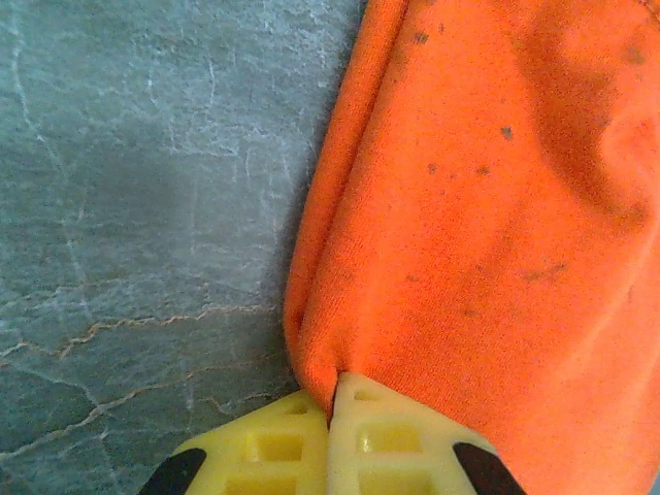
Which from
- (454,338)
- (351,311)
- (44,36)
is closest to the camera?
(44,36)

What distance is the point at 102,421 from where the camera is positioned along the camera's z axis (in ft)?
0.253

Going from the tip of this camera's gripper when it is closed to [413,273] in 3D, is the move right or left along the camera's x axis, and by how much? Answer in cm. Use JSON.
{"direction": "right", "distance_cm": 2.2}

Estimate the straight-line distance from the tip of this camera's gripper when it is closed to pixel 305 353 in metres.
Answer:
0.014

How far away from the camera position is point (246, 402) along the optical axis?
92mm

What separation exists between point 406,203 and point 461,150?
0.078 feet

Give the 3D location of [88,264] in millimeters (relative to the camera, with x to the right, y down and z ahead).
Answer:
(-43, 3, 72)

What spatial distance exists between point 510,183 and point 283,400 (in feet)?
0.286

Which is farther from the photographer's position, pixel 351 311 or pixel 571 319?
pixel 571 319

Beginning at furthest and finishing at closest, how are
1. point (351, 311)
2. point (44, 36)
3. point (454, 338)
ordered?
point (454, 338)
point (351, 311)
point (44, 36)

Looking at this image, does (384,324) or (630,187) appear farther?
(630,187)

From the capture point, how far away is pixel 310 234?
0.091 metres

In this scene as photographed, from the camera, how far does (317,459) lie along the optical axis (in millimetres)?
61

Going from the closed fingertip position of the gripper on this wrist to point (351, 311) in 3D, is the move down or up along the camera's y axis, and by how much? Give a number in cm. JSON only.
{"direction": "up", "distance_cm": 2.0}

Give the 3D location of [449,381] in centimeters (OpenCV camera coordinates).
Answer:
(3.5, 3.8, 11.4)

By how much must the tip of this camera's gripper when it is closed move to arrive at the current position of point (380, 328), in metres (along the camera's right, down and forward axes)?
(0.013, -0.015, 0.007)

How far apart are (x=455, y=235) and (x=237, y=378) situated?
0.220ft

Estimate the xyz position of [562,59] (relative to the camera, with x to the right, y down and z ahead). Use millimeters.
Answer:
(68, -54, 114)

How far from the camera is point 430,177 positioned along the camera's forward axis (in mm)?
104

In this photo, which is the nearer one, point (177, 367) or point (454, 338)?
point (177, 367)

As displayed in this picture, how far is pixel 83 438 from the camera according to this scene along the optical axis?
7.6cm

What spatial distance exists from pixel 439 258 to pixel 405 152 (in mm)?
31

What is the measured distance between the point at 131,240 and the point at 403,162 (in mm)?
62

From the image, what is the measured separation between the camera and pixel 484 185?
113 mm

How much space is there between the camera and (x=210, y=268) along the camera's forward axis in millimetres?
83

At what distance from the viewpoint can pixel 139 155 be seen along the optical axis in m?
0.074
